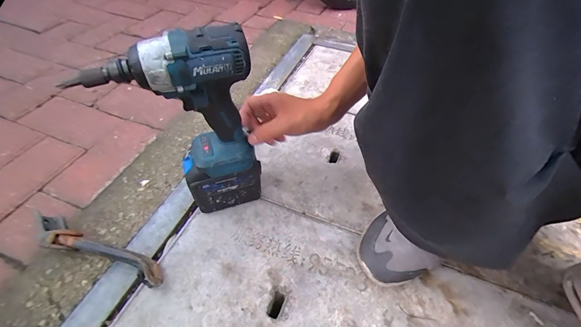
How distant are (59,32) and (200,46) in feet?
3.42

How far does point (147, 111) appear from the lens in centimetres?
70.5

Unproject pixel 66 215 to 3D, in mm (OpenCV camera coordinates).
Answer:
(-406, 94, 517)

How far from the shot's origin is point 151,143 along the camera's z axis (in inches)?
25.17

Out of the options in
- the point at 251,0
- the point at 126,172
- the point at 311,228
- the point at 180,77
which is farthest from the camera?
the point at 251,0

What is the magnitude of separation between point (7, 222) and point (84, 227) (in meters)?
0.14

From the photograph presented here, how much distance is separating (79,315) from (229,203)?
25.5 centimetres

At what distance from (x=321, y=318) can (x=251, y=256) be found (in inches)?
5.30

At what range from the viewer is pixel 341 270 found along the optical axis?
0.43 meters

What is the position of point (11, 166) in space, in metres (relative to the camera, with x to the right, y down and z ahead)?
(-0.585, 0.006, 0.598)

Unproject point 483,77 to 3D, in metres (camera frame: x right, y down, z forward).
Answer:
(0.079, -0.035, 0.116)

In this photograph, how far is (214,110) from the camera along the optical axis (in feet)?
1.22

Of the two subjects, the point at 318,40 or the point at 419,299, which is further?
the point at 318,40

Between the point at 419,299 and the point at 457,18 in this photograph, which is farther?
the point at 419,299

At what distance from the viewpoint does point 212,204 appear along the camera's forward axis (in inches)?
18.73

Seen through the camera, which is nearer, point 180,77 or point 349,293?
point 180,77

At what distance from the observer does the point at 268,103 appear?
0.41 metres

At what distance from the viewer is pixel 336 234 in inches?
18.60

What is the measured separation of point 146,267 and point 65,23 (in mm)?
1108

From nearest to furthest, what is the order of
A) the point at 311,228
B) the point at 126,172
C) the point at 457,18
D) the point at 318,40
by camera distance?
the point at 457,18 < the point at 311,228 < the point at 126,172 < the point at 318,40

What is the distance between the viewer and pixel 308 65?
0.83m

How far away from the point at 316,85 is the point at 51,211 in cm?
62.8

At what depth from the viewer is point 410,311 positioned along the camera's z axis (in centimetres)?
39.7
